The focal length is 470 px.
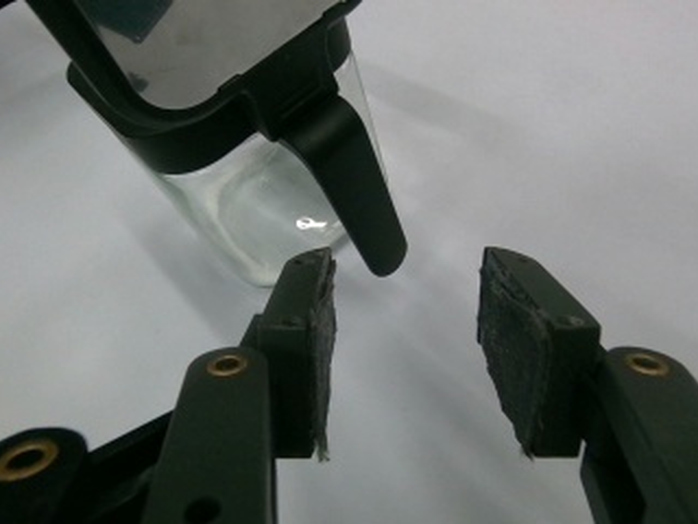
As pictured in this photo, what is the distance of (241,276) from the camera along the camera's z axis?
18.9cm

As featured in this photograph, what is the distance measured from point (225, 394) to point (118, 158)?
0.236 metres

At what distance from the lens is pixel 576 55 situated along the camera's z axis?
212 millimetres

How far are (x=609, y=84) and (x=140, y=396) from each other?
0.226m

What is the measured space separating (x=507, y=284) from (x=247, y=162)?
8.3cm

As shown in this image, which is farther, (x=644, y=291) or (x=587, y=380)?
(x=644, y=291)

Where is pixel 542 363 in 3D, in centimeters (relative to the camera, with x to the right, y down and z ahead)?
(3.0, 1.6, 7.2)

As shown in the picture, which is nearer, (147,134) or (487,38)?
(147,134)

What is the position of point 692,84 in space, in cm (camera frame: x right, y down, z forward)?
(14.0, -7.2, 18.5)

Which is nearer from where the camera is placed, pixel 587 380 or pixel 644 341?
pixel 587 380

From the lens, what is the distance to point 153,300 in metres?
0.197

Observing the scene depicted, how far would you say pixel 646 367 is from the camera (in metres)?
0.067

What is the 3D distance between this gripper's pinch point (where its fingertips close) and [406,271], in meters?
0.062

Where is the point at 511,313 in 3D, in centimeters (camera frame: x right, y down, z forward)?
(2.9, 0.9, 8.3)

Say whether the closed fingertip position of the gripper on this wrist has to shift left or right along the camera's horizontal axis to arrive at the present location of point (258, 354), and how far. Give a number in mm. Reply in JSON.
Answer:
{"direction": "left", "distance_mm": 28}

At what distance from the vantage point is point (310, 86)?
0.115m

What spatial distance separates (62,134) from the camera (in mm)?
290

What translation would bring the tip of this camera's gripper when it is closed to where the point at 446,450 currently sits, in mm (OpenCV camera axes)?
(14, 46, 24)

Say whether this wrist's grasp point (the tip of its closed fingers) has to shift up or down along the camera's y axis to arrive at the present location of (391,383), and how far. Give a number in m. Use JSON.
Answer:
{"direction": "down", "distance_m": 0.030}

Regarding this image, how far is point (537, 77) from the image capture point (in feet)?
0.693

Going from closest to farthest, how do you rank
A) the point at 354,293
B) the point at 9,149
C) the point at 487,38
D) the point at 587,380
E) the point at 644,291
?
the point at 587,380 < the point at 644,291 < the point at 354,293 < the point at 487,38 < the point at 9,149

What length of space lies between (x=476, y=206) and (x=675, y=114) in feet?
0.284

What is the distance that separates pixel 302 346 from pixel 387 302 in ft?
0.322

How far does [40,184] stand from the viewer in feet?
0.869

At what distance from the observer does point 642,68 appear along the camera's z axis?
197mm

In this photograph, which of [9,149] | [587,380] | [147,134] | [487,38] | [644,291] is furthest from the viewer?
[9,149]

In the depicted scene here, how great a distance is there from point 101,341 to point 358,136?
140 millimetres
